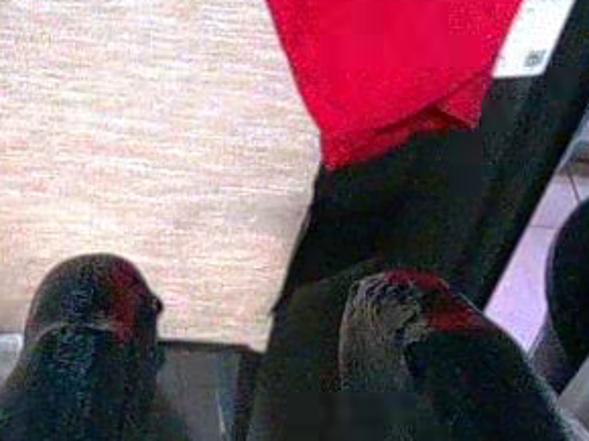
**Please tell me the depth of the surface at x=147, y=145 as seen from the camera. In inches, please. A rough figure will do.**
15 inches

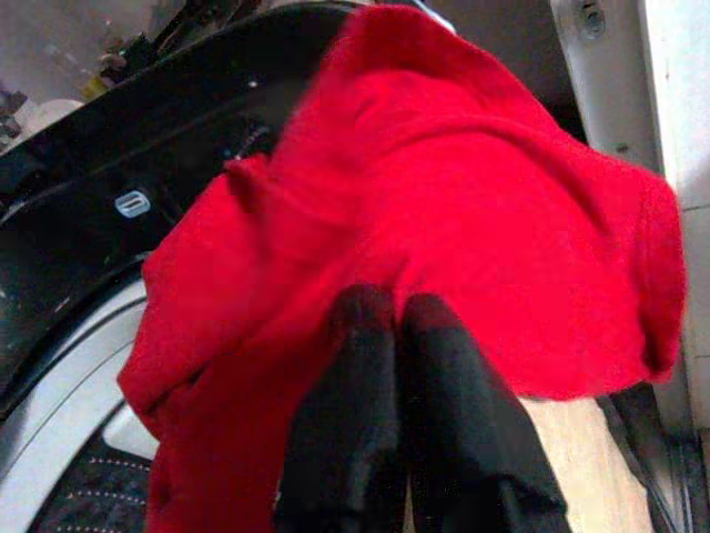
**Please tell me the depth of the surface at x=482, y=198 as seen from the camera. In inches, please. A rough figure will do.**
5 inches

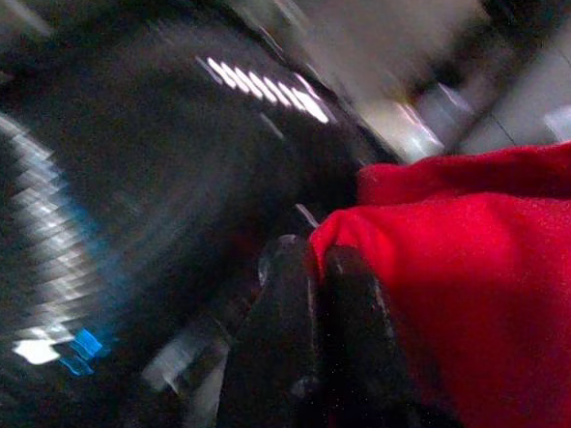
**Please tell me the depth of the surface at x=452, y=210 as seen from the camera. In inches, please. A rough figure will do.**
4 inches

